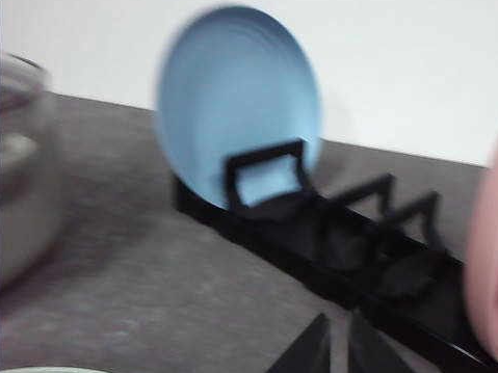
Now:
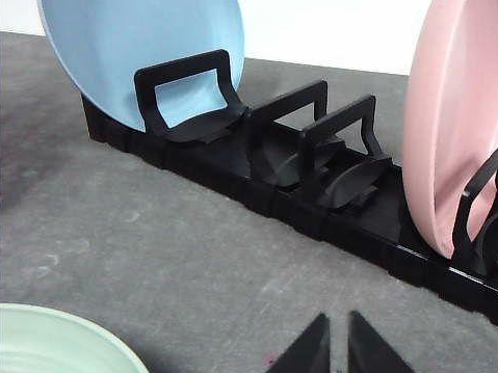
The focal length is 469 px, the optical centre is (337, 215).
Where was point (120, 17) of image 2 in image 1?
[214, 107]
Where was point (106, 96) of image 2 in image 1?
[194, 172]
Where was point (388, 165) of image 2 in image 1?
[446, 257]
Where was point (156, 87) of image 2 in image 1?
[238, 169]
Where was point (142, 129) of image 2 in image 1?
[221, 205]
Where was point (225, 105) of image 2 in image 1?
[297, 188]
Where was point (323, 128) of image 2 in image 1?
[388, 222]
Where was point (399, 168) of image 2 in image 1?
[458, 264]
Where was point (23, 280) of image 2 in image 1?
[105, 341]
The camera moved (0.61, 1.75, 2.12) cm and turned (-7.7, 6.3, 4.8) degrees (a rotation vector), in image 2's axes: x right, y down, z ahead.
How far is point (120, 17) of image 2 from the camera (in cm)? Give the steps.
Match in image 1: (214, 107)
Lens distortion: small
With the camera's turn undone = (214, 107) rotated by (7.7, -6.3, -4.8) degrees = (138, 47)
Shift in y = 47 - 17 = 30 px
Pixels from centre = 47 - 215 = -168 px
Depth = (focal length * move down - pixels from centre * move ahead) / shift = (469 * 1.75 - (-168) * 2.12) / 30 = (820.75 - (-356.16)) / 30 = 1176.91 / 30 = 39.2 cm
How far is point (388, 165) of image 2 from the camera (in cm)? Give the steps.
Match in image 1: (446, 257)
Lens distortion: small
With the camera's turn undone = (446, 257) rotated by (7.7, -6.3, -4.8) degrees = (393, 187)
Shift in y = 187 - 165 = 22 px
Pixels from centre = 187 - 215 = -28 px
Depth = (focal length * move down - pixels from centre * move ahead) / shift = (469 * 1.75 - (-28) * 2.12) / 22 = (820.75 - (-59.36)) / 22 = 880.11 / 22 = 40.0 cm
